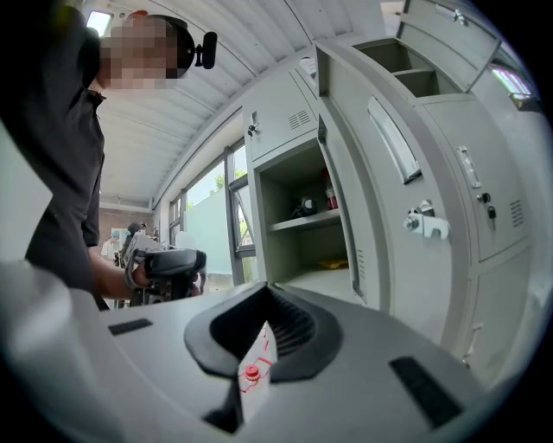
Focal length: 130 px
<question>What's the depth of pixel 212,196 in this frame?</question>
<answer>1.929 m</answer>
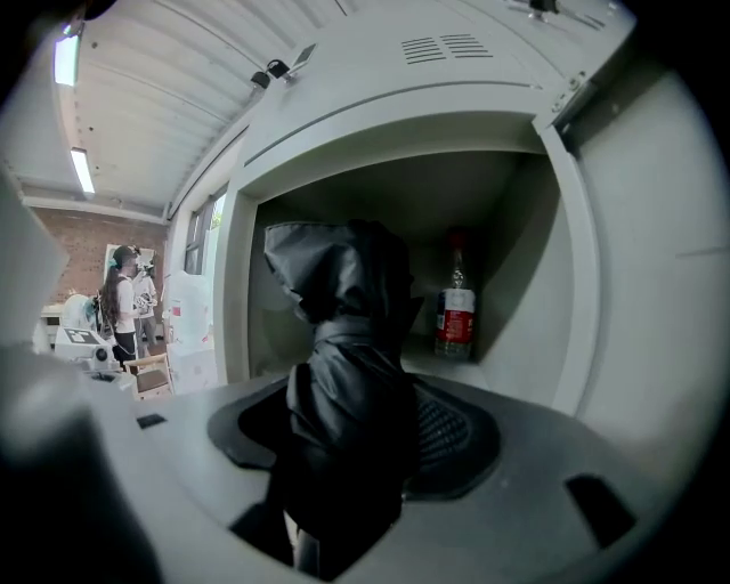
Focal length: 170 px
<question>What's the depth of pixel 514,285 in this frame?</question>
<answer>0.143 m</answer>
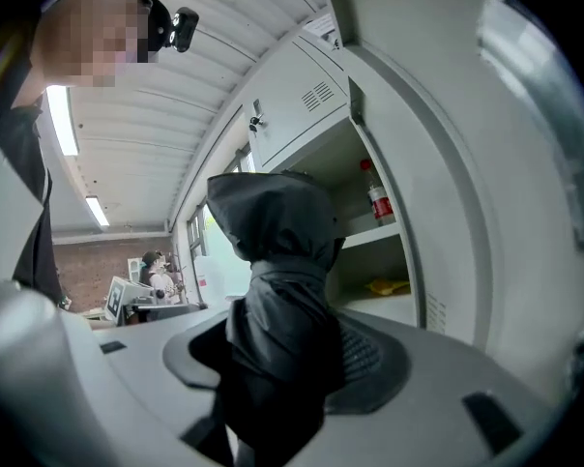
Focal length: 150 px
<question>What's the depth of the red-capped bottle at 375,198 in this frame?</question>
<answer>0.406 m</answer>
